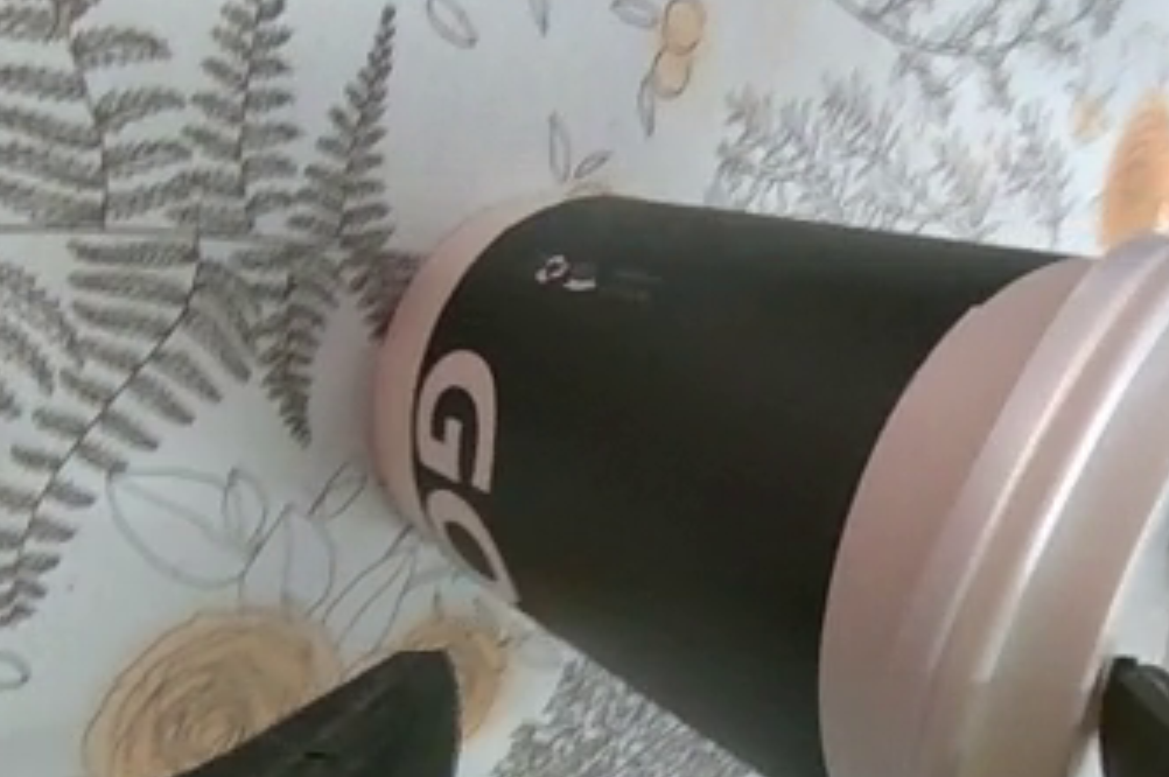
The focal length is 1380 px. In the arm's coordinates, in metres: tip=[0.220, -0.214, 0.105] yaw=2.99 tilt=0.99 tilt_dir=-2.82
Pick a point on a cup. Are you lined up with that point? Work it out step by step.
Cup: at (841, 488)
Going straight down, the gripper lands at: (775, 693)
Gap right in the image ≈ 0.006 m
Gap up in the image ≈ 0.023 m
Image right, in the arm's axes = (cos(yaw), sin(yaw)) = (cos(2.99), sin(2.99)) = (-0.989, 0.151)
Image up, in the arm's axes = (-sin(yaw), cos(yaw)) = (-0.151, -0.989)
Move = gap right × image right + gap up × image up = 0.006 × (-0.989, 0.151) + 0.023 × (-0.151, -0.989) = (-0.009, -0.022) m
New position = tip + move = (0.220, -0.214) + (-0.009, -0.022) = (0.211, -0.236) m
Distance to move = √((-0.009)² + (-0.022)²) = 0.024 m
Lined up (within 0.02 m)? 0.024 ≥ 0.02, so no
